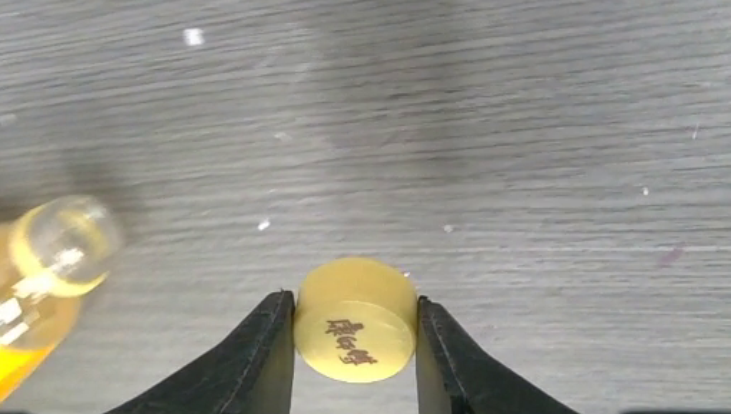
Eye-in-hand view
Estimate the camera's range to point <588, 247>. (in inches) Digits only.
7.2
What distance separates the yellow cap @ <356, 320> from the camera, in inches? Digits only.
5.2
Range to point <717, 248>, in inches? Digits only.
6.8
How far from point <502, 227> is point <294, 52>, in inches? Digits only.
3.1
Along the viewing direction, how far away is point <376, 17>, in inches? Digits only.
6.5
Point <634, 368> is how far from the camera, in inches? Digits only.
7.8
